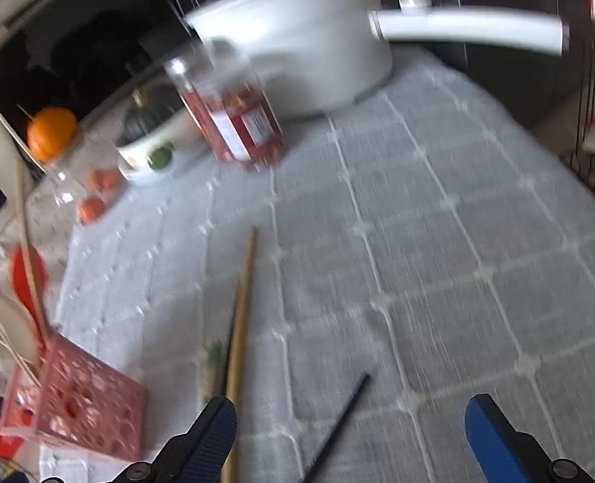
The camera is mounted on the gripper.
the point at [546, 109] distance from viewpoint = 70 centimetres
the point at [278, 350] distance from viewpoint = 23 centimetres
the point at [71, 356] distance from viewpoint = 19 centimetres
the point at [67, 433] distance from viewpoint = 16 centimetres
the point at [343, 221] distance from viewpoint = 28 centimetres
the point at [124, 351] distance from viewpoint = 29 centimetres
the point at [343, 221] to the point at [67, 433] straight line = 26 centimetres
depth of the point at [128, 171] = 44 centimetres
